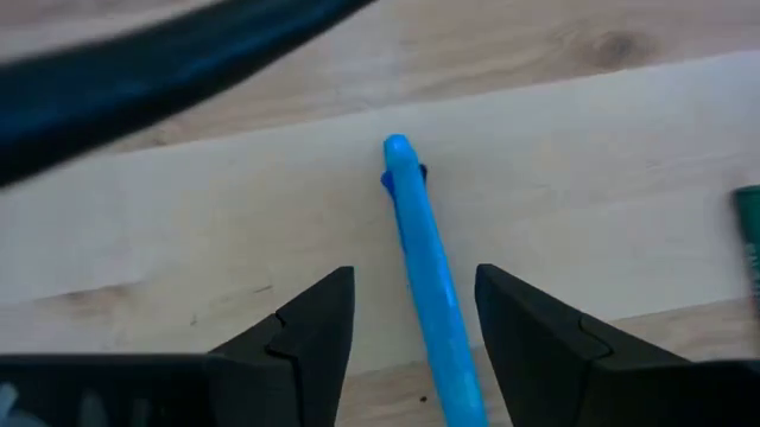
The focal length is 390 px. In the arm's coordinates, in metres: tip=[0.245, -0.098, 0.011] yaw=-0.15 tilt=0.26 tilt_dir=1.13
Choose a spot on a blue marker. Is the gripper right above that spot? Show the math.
Blue marker: pixel (424, 279)
Where the gripper would land: (411, 272)
Error right in the image ≈ 0.003 m
Error up in the image ≈ -0.003 m
Image right, in the arm's axes = (cos(yaw), sin(yaw)) = (cos(-0.15), sin(-0.15)) = (0.989, -0.149)
Image up, in the arm's axes = (-sin(yaw), cos(yaw)) = (0.149, 0.989)
Move = error right × image right + error up × image up = 0.003 × (0.989, -0.149) + (-0.003) × (0.149, 0.989) = (0.003, -0.003) m
New position = tip + move = (0.245, -0.098) + (0.003, -0.003) = (0.248, -0.101) m
Distance to move = √(0.003² + (-0.003)²) = 0.004 m
Lined up (within 0.02 m)? 0.004 < 0.02, so yes
